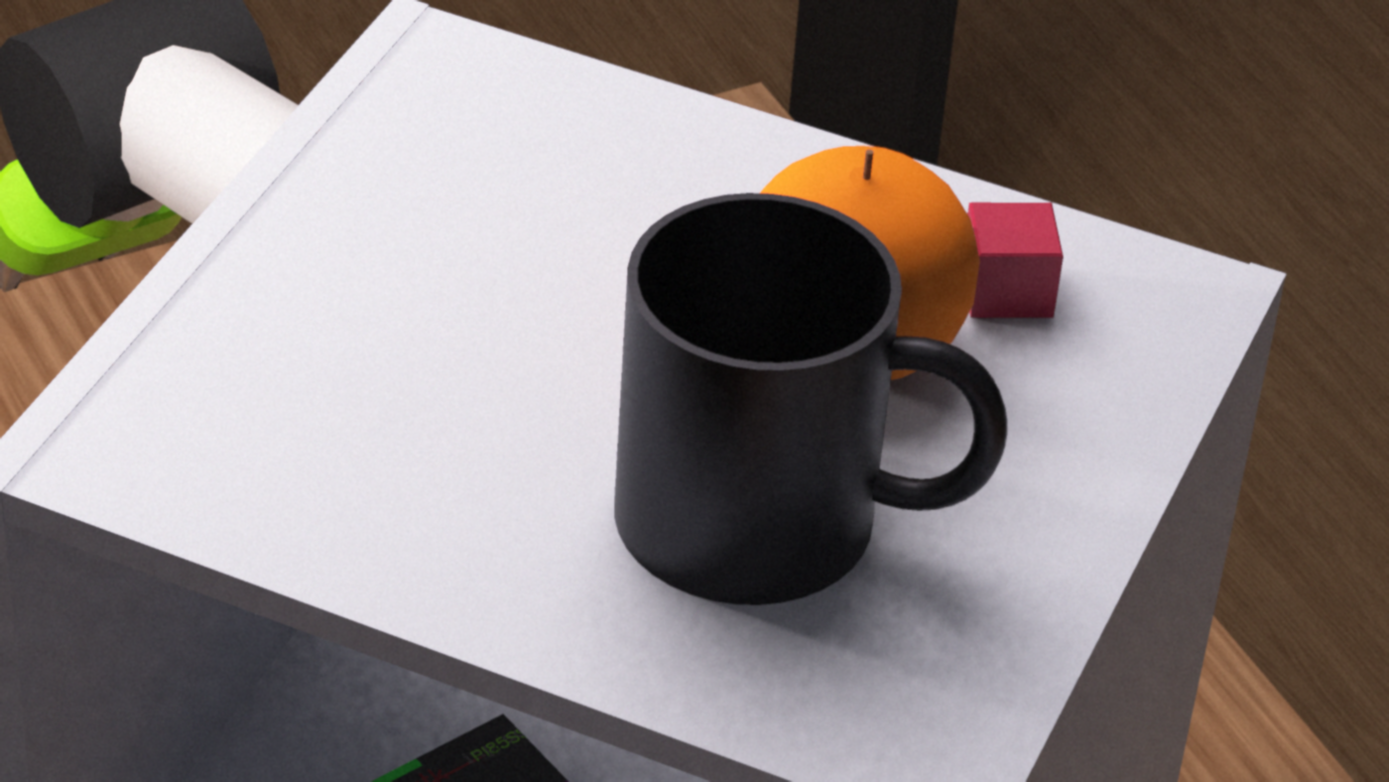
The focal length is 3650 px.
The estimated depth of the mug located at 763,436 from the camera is 1.05 m.
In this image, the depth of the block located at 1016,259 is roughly 1.18 m.
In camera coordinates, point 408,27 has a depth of 1.30 m.
